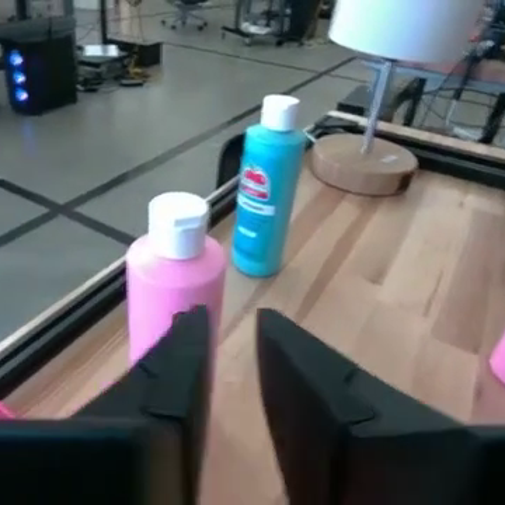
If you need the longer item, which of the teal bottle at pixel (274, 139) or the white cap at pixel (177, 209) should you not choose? The white cap.
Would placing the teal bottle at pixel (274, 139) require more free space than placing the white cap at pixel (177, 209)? Yes.
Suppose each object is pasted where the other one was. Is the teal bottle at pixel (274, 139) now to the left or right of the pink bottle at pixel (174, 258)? Left.
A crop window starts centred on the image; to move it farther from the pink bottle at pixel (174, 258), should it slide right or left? Right.
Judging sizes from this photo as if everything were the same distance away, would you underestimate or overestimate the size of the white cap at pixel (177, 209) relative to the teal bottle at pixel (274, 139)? Overestimate.
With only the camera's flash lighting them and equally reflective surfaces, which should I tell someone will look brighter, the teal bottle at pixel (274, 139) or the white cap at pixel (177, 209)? The white cap.
